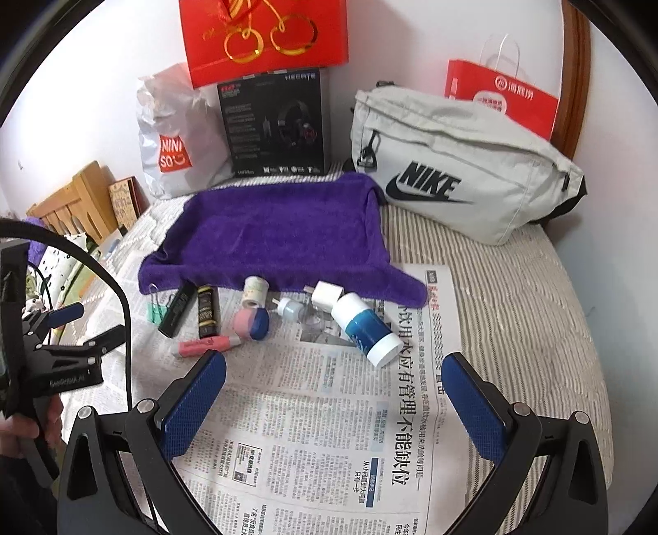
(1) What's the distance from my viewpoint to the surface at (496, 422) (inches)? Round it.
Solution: Looks like 2 inches.
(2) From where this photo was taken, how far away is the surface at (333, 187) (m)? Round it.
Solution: Estimated at 0.41 meters.
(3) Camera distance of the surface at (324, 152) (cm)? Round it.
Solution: About 46 centimeters from the camera.
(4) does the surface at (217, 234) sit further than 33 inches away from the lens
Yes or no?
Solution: no
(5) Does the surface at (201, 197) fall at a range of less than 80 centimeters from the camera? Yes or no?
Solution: yes
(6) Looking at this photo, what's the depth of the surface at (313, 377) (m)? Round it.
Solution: Maybe 0.23 meters.
